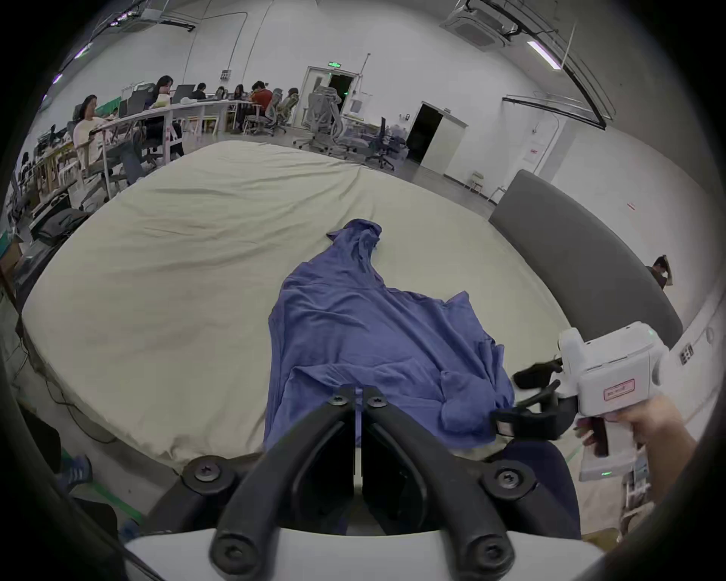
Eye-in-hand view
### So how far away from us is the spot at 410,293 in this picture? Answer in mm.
450 millimetres

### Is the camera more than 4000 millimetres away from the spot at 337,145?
no

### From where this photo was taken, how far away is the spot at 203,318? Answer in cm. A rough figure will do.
27 centimetres

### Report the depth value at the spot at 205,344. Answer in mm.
247 millimetres

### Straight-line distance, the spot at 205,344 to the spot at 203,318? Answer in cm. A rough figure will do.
5 centimetres

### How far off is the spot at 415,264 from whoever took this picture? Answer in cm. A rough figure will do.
56 centimetres

